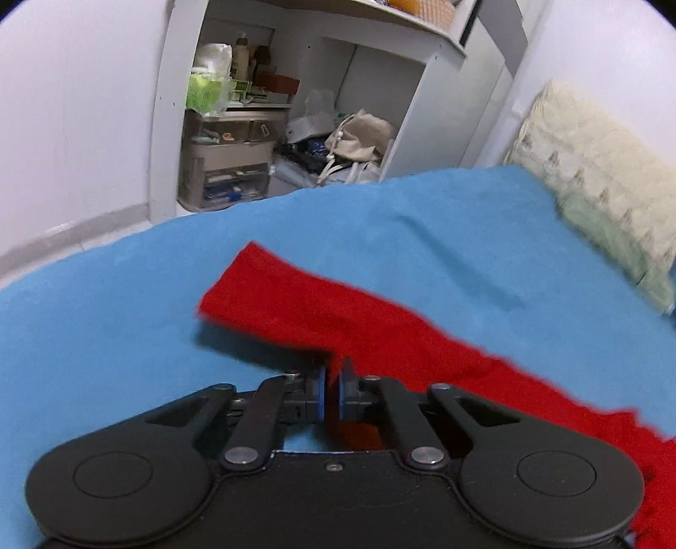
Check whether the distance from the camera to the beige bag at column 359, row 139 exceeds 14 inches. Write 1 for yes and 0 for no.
1
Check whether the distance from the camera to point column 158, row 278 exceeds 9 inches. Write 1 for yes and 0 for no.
0
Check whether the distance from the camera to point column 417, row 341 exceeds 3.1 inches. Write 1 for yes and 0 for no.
1
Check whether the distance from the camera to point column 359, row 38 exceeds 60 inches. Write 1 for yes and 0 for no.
0
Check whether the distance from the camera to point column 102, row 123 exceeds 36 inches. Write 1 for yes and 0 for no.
0
